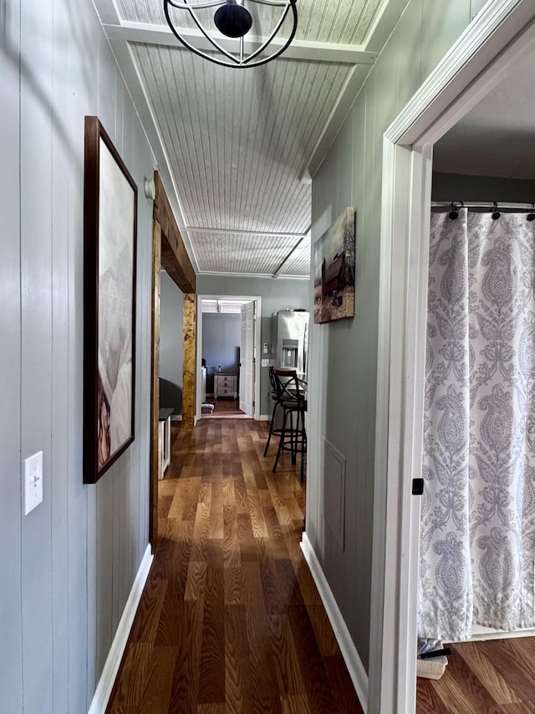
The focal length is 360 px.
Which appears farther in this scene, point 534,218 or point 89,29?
point 534,218

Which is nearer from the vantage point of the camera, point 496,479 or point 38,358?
point 38,358

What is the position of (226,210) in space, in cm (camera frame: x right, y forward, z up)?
(-34, 309, 124)

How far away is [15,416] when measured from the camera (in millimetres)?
780

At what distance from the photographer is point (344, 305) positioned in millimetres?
1642

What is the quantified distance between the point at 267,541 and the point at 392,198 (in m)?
2.24

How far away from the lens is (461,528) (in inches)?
61.8

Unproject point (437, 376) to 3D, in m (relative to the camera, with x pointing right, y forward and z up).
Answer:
(0.72, 1.55, -0.08)

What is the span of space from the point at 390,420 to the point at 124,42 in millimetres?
1681

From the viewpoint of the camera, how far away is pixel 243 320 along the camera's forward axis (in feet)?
23.2

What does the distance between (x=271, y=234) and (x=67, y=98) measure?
2.86 metres

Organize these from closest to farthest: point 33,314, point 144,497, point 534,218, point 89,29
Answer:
1. point 33,314
2. point 89,29
3. point 534,218
4. point 144,497

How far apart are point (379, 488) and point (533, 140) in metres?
1.70

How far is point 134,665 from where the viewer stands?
60.4 inches

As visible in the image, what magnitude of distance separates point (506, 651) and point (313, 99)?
2678mm

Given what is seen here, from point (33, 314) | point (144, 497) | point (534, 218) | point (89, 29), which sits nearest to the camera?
point (33, 314)

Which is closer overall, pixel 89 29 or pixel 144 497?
pixel 89 29

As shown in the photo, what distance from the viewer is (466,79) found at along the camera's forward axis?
90 cm

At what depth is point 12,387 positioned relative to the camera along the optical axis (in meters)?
0.77

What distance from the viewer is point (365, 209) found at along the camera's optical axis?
4.84 ft

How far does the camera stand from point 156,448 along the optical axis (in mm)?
2318

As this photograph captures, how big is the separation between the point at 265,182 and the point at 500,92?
1.46 metres

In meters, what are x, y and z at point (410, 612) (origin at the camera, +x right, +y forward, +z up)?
(0.48, 1.23, -0.86)
